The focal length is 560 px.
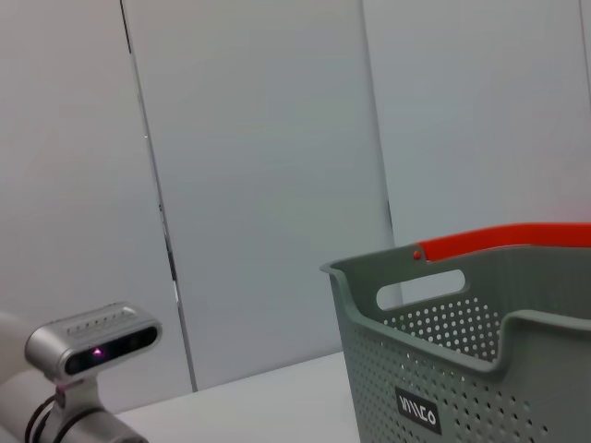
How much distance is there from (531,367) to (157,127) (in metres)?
0.660

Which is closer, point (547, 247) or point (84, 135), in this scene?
point (547, 247)

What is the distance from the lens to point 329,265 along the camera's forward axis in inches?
22.04

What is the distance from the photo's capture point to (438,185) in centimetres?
82.1

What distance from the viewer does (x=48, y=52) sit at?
77.8 centimetres

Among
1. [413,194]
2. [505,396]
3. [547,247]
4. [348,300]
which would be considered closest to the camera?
[505,396]

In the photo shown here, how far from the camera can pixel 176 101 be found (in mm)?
832

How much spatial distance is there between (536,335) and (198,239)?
628mm

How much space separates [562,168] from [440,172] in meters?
0.210

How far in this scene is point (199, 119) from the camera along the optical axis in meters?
0.843

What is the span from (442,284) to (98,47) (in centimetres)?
62.8

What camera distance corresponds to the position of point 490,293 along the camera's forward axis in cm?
64.1

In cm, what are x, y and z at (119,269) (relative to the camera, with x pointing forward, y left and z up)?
(81.8, 26.4, -6.7)

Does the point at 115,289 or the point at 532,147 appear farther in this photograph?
the point at 115,289

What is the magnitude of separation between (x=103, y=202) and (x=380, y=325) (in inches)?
20.18

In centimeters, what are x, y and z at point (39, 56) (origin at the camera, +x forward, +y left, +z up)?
(77.4, 35.9, 22.9)

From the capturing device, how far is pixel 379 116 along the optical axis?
0.926 meters

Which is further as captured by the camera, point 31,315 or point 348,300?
point 31,315

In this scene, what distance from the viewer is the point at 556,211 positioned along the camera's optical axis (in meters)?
0.637

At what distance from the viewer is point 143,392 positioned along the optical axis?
0.835 meters

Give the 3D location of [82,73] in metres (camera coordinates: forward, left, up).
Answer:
(0.791, 0.306, 0.211)

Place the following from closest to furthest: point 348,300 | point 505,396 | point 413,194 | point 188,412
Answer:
point 505,396
point 348,300
point 188,412
point 413,194

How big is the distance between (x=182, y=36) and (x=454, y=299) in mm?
541
